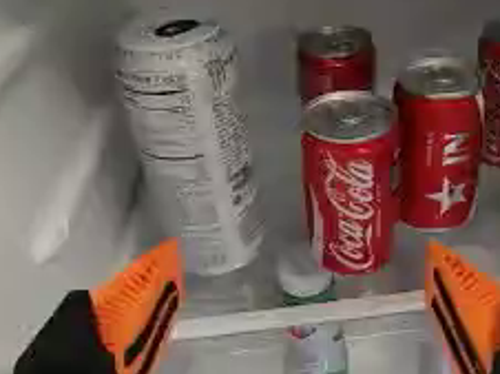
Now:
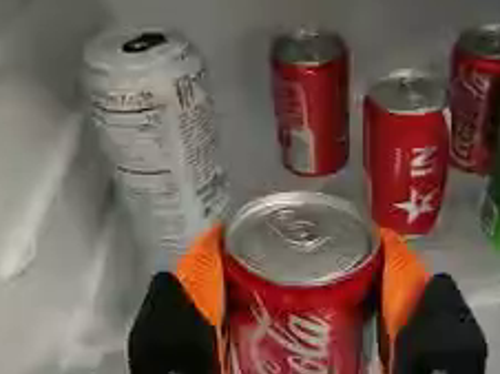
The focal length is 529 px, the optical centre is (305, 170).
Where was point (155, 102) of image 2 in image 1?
[188, 85]
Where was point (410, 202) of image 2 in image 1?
[442, 192]
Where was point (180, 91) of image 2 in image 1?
[212, 74]
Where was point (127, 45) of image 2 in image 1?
[160, 29]
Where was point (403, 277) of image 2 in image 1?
moved
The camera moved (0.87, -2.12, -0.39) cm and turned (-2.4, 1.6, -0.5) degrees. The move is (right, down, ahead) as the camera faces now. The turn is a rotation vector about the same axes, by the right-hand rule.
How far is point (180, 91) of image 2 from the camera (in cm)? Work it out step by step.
In image 1: (212, 74)
Lens distortion: small
With the camera's turn undone = (212, 74) rotated by (2.4, -1.6, 0.5) degrees = (197, 49)
Disparity in y = 49 − 91 = -42 px
Pixels from centre = 49 − 170 = -121 px
Depth = (focal length × move down − pixels from centre × move ahead) / disparity = (529 × (-2.12) − (-121) × (-0.39)) / (-42) = (-1121.48 − 47.19) / (-42) = -1168.67 / (-42) = 27.8 cm
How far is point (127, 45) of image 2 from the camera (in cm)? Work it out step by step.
In image 1: (160, 29)
Lens distortion: small
With the camera's turn undone = (160, 29) rotated by (2.4, -1.6, 0.5) degrees = (143, 2)
Disparity in y = 2 − 45 = -43 px
Pixels from centre = 2 − 170 = -168 px
Depth = (focal length × move down − pixels from centre × move ahead) / disparity = (529 × (-2.12) − (-168) × (-0.39)) / (-43) = (-1121.48 − 65.52) / (-43) = -1187 / (-43) = 27.6 cm
